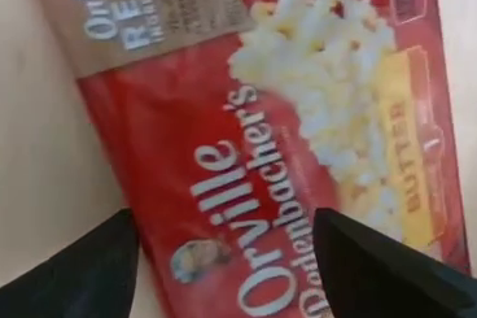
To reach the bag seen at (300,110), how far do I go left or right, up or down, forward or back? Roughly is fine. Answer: Go 2 centimeters right, 3 centimeters up and 1 centimeter forward.
